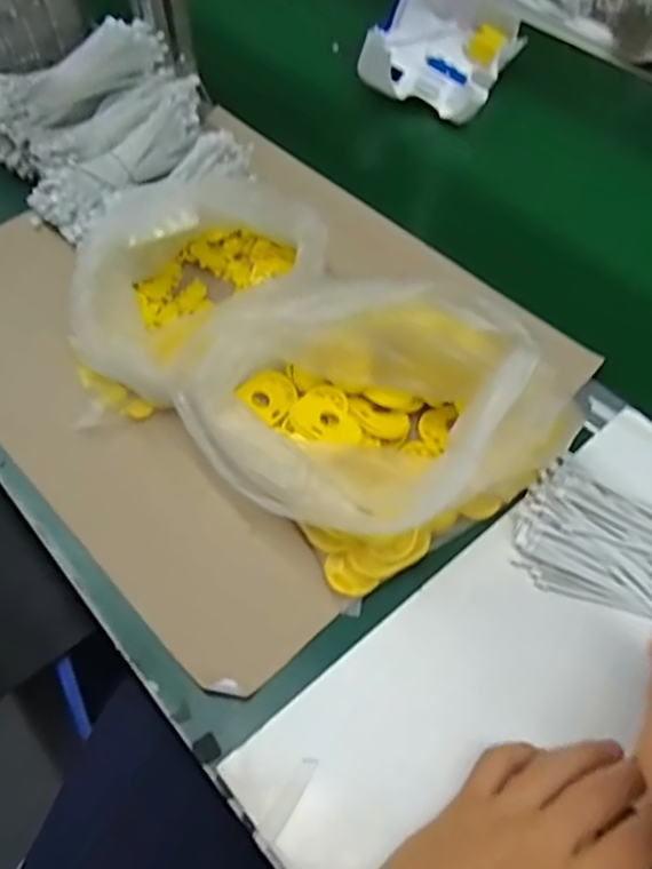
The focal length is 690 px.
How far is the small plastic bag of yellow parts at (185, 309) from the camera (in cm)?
53.7
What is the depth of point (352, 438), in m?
0.400
